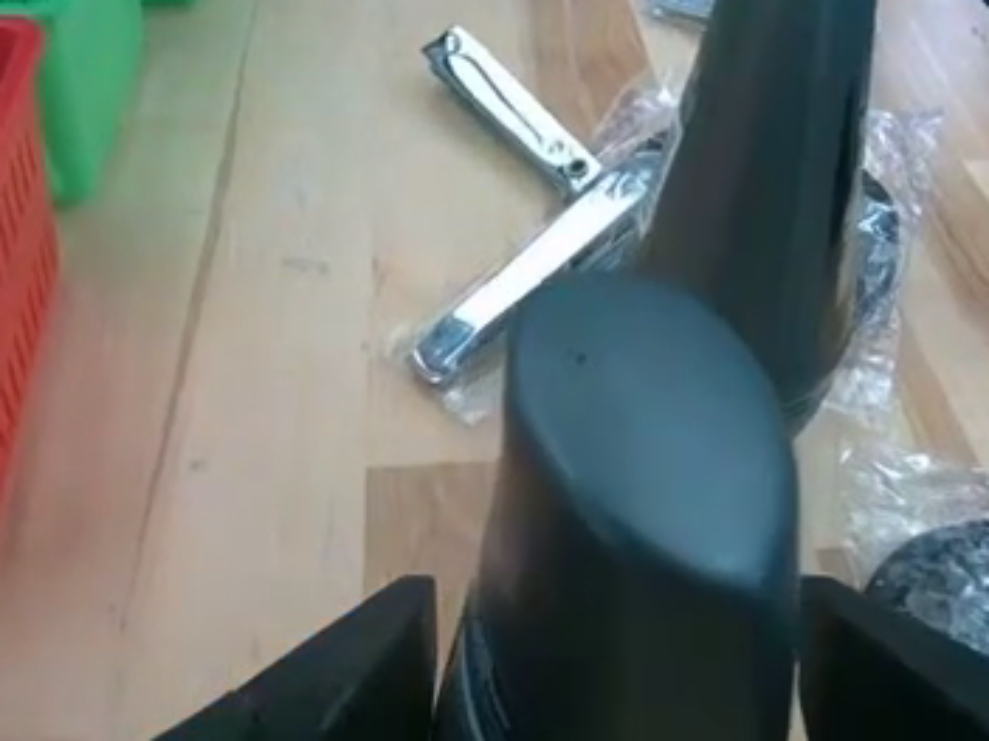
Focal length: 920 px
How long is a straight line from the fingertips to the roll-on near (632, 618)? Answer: The roll-on near (632, 618) is 1.8 in away.
